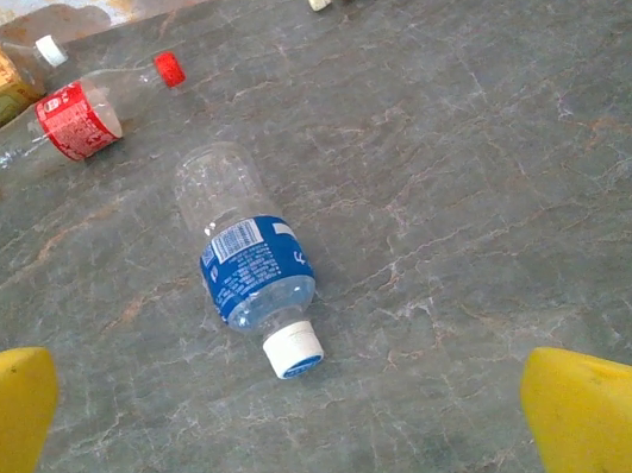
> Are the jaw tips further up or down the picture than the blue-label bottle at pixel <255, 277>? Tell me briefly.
The jaw tips are further down in the picture.
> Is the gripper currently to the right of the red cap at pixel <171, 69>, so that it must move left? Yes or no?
Yes.
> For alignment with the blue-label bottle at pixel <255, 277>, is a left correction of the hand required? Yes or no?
Yes.
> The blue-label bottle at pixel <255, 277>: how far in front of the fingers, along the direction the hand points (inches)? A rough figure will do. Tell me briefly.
Estimated 6 in.
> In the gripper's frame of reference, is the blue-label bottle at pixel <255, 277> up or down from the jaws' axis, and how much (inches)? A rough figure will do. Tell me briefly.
It's 3 in down.
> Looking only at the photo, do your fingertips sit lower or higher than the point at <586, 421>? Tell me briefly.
In the photo, the fingertips appear higher than the point at <586, 421>.
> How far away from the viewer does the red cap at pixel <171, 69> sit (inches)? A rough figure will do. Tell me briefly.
16 in, roughly.
